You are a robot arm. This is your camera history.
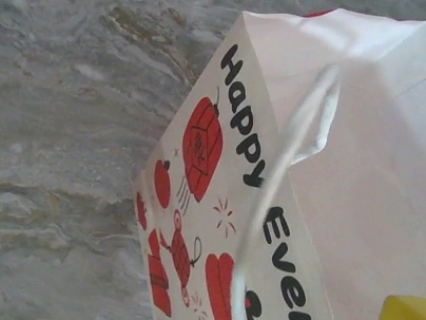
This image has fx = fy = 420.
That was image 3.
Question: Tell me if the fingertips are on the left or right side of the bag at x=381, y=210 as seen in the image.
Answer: left

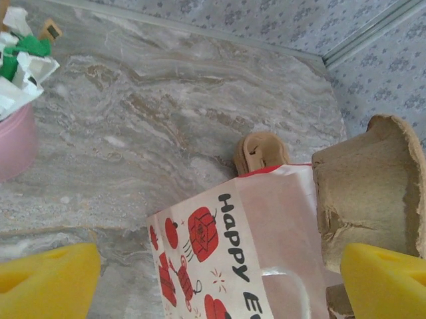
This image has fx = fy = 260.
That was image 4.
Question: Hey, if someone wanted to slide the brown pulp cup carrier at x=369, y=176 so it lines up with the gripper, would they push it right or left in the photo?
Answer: left

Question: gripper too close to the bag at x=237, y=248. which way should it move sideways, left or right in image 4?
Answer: left

